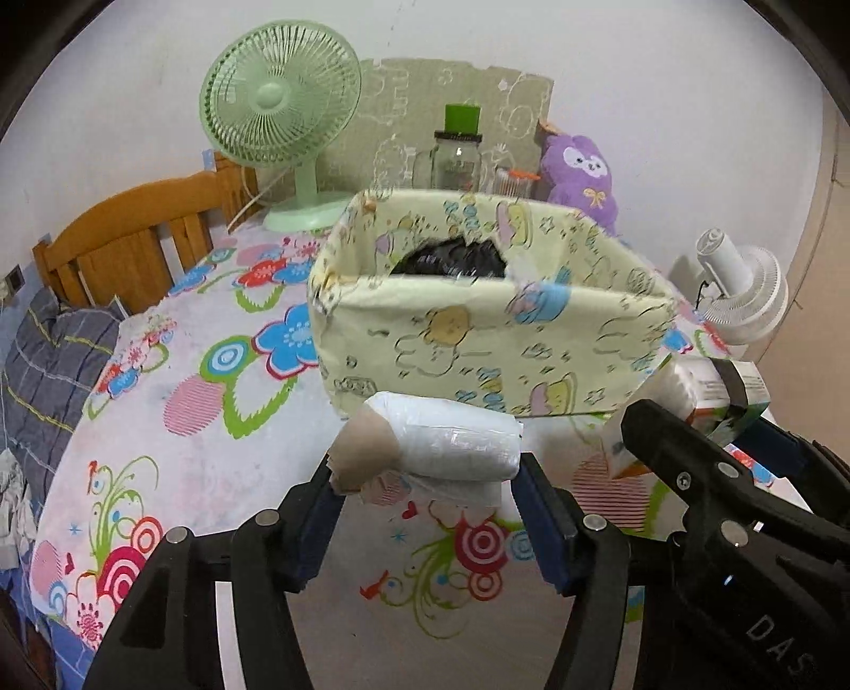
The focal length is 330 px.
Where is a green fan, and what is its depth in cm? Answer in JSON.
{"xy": [296, 115], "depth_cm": 27.9}
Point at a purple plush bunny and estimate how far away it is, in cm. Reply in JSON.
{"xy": [574, 166], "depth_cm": 43.6}
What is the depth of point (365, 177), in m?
0.537
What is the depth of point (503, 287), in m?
0.130
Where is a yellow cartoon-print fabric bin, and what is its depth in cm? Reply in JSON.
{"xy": [562, 338], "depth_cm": 15.3}
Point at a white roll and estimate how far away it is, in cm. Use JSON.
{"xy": [447, 439], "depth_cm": 11.2}
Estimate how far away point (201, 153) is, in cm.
43.0
